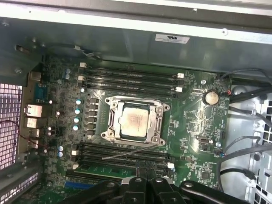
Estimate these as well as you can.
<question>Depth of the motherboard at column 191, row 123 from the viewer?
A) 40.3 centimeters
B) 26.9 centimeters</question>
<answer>B)</answer>
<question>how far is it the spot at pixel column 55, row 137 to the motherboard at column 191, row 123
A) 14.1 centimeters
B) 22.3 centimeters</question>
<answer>B)</answer>
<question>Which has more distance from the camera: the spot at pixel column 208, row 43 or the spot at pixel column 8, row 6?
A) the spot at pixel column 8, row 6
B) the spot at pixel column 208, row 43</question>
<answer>B)</answer>
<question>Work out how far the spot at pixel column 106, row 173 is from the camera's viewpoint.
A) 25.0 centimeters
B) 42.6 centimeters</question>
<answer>A)</answer>
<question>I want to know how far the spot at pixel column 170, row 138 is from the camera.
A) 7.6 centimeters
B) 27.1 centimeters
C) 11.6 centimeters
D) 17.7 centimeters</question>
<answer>B)</answer>
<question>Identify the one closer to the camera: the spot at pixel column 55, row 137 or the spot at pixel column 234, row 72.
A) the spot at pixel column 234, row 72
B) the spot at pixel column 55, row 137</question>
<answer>A)</answer>
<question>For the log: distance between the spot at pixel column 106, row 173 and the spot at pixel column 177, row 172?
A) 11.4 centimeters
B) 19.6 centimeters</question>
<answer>A)</answer>
